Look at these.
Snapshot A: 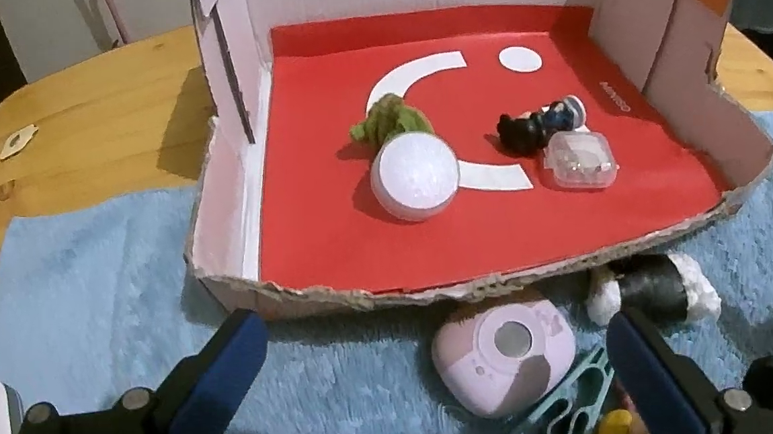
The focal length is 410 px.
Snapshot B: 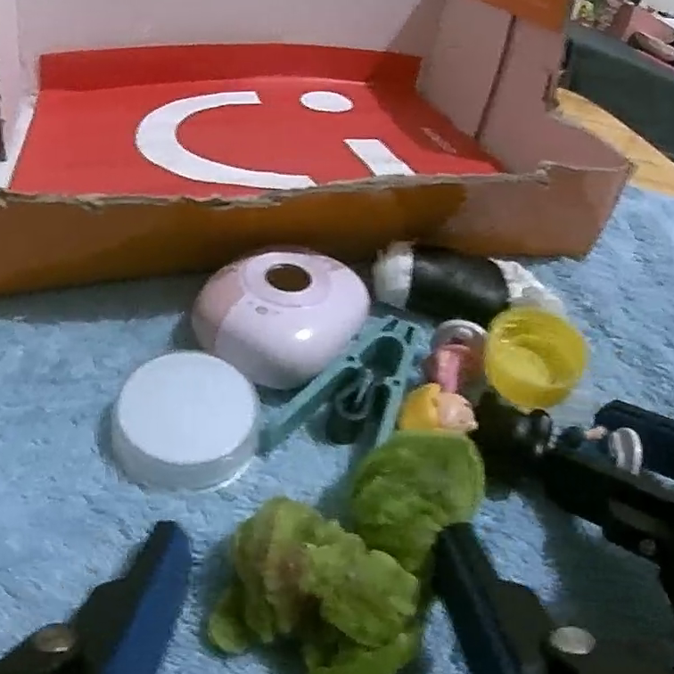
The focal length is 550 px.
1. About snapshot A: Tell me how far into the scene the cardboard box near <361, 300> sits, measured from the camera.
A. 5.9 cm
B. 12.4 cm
B.
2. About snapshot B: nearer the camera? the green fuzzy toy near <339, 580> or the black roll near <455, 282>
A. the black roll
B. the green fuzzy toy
B.
